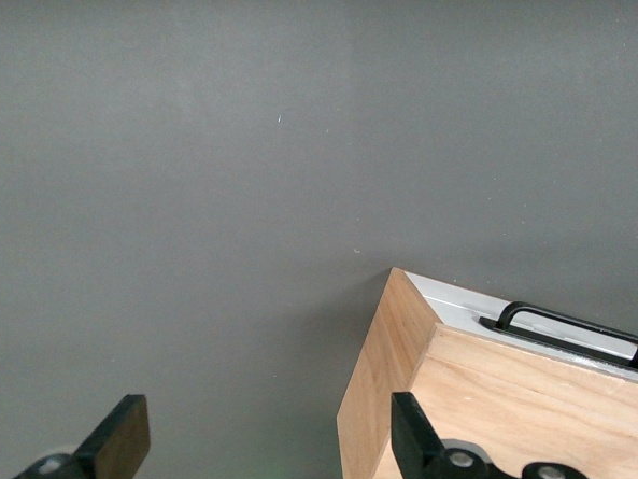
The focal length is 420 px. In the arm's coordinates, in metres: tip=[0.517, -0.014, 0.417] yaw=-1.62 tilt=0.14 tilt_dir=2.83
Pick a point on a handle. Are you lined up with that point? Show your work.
Handle: at (567, 319)
Where the gripper would land: (300, 238)
Error right in the image ≈ 0.280 m
Error up in the image ≈ -0.061 m
Image right, in the arm's axes = (cos(yaw), sin(yaw)) = (cos(-1.62), sin(-1.62)) = (-0.049, -0.999)
Image up, in the arm's axes = (-sin(yaw), cos(yaw)) = (0.999, -0.049)
Move = error right × image right + error up × image up = 0.280 × (-0.049, -0.999) + (-0.061) × (0.999, -0.049) = (-0.075, -0.277) m
Goal = tip + move = (0.517, -0.014) + (-0.075, -0.277) = (0.442, -0.291) m
Distance to move = √((-0.075)² + (-0.277)²) = 0.287 m
Lined up (within 0.02 m)? 0.287 ≥ 0.02, so no
